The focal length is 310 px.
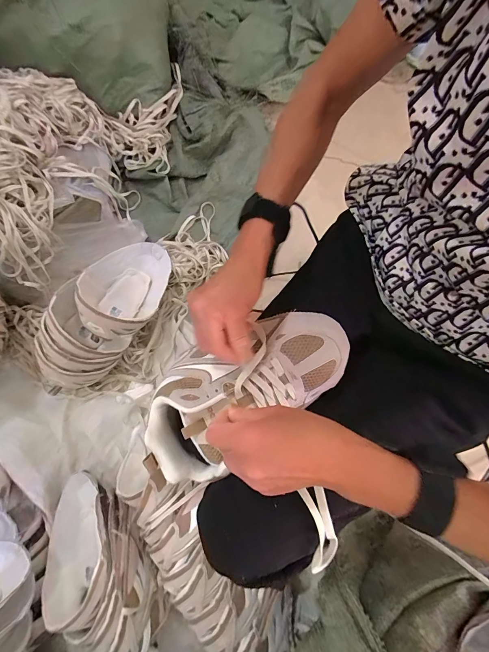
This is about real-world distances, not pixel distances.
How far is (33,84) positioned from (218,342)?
0.785 metres

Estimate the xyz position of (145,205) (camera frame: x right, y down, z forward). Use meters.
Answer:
(-0.267, -0.324, 0.824)

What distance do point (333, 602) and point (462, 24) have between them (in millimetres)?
591

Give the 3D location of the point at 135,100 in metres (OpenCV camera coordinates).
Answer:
(-0.277, -0.572, 0.775)

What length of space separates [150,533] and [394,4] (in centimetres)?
70.8

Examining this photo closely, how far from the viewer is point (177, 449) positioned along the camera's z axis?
0.331 m

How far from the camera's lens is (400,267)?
1.141ft

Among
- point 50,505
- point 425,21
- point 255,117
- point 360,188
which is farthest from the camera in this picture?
point 255,117

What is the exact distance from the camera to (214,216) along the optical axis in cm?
81.2

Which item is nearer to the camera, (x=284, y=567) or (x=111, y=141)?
(x=284, y=567)

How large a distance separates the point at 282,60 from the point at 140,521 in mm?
1186

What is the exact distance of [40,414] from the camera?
69.0 centimetres

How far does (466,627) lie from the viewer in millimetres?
358

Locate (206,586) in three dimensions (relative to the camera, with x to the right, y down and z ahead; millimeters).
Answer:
(-62, 422, 496)

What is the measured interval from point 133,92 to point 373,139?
0.637 metres

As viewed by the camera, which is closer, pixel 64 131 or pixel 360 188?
pixel 360 188

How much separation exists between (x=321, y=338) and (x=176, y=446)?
19.6 centimetres

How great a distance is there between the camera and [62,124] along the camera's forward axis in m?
0.701

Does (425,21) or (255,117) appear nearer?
(425,21)

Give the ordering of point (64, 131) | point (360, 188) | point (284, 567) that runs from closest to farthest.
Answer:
point (284, 567) < point (360, 188) < point (64, 131)

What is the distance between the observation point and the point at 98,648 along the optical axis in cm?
50.0

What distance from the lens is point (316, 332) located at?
338 millimetres

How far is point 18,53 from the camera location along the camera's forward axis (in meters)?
0.671
